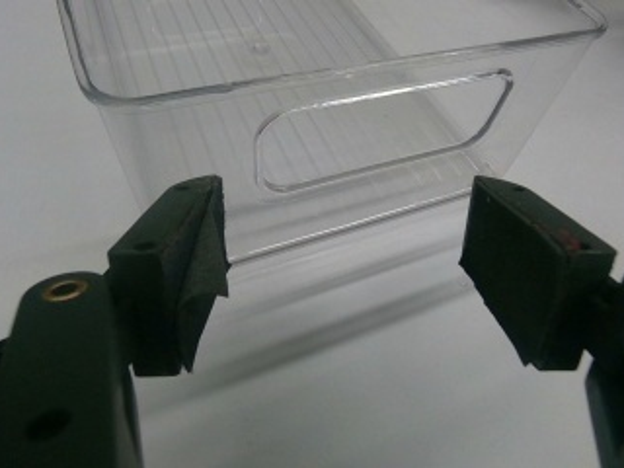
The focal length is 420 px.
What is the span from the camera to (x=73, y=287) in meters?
0.07

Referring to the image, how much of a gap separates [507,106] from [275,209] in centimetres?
9.6

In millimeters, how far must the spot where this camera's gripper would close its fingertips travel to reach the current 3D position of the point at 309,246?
64

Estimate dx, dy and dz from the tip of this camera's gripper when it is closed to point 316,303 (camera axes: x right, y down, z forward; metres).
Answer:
(-0.006, 0.030, 0.049)

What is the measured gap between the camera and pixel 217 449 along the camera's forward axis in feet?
0.41

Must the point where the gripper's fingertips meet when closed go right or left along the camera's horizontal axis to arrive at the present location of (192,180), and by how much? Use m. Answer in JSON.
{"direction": "left", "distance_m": 0.039}

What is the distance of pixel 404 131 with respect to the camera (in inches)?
8.40

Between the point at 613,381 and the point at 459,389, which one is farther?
the point at 459,389

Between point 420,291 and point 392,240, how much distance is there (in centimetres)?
2.5

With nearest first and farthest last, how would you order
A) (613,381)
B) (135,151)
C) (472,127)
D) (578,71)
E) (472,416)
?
(613,381) → (135,151) → (472,416) → (472,127) → (578,71)

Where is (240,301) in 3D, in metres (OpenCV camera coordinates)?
(-0.026, 0.024, 0.154)

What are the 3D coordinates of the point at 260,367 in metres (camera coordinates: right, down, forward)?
(-0.017, 0.044, 0.141)

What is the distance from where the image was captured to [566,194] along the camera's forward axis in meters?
0.20

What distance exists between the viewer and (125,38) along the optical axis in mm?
236

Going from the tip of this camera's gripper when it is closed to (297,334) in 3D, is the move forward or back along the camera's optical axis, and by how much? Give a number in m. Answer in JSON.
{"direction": "forward", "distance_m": 0.041}

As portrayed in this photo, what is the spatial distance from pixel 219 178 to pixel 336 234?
0.235ft

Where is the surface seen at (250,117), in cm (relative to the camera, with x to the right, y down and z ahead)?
(-1.5, -2.8, 10.4)

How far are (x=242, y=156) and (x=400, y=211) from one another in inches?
3.62

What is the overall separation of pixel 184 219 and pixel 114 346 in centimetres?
2.9

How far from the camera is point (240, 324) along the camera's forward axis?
5.88 inches

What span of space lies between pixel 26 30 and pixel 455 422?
0.28m

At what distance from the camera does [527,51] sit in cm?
12.4

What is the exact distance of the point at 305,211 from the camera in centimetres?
17.9

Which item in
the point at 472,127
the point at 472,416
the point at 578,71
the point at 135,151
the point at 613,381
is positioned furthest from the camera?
the point at 578,71

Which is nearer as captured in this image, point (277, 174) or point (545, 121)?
point (277, 174)

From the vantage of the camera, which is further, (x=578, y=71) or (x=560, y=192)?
(x=578, y=71)

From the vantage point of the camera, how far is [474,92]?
240mm
